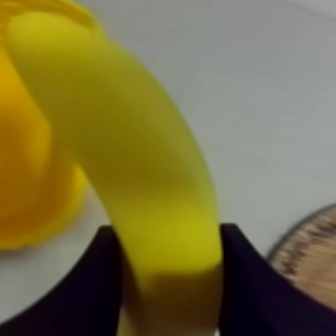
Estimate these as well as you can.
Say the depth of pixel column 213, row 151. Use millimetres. roughly 477 mm
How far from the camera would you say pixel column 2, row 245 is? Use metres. roughly 0.307 m
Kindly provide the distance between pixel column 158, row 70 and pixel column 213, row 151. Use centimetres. roughly 11.3 cm
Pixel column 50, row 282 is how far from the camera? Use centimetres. roughly 42.0 cm
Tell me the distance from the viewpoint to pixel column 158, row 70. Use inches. roughly 19.2 in
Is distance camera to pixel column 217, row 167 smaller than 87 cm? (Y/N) Y
